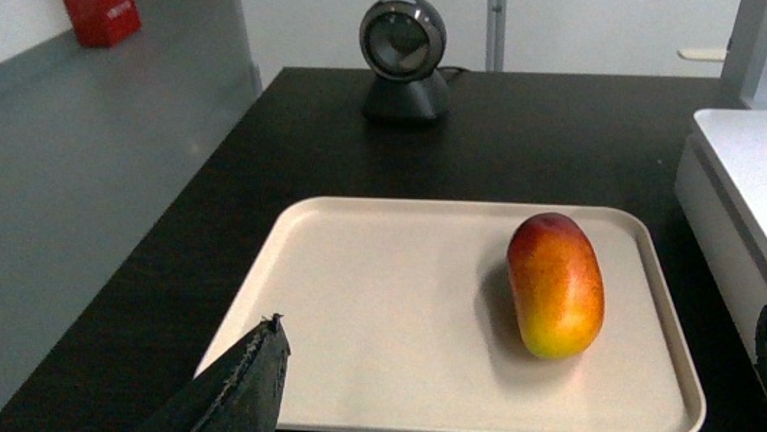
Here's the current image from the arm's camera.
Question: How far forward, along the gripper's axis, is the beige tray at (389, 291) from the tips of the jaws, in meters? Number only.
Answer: 0.256

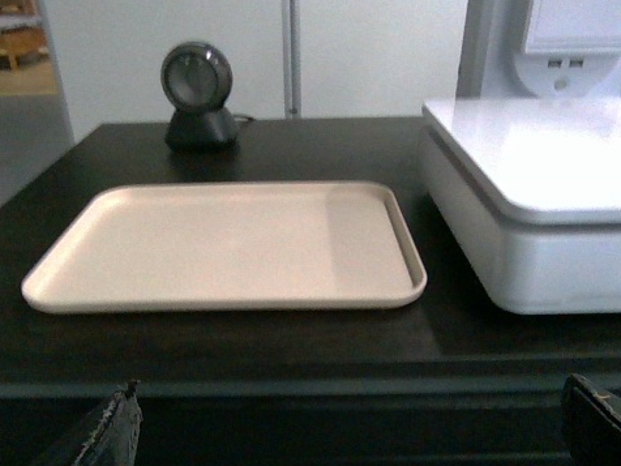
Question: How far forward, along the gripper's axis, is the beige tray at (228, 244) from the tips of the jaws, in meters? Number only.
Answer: 0.342

